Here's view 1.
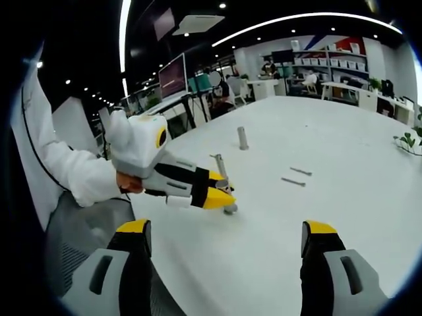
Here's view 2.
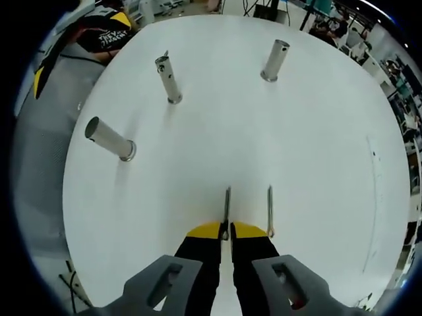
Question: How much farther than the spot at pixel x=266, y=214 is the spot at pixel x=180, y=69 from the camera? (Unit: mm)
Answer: 47

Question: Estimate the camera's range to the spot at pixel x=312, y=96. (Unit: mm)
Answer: 167

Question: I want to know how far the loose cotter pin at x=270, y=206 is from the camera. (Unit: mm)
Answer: 126

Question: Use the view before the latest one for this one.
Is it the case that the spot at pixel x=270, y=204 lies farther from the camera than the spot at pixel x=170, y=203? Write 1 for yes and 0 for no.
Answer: 1

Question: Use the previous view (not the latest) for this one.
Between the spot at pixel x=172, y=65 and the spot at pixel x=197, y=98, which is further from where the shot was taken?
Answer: spot at pixel x=197, y=98

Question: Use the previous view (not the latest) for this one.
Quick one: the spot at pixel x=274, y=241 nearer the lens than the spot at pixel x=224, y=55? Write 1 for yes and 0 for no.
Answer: 1

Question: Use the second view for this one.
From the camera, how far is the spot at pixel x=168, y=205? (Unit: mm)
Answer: 124

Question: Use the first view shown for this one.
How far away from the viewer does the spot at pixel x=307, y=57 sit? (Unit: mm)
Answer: 3224

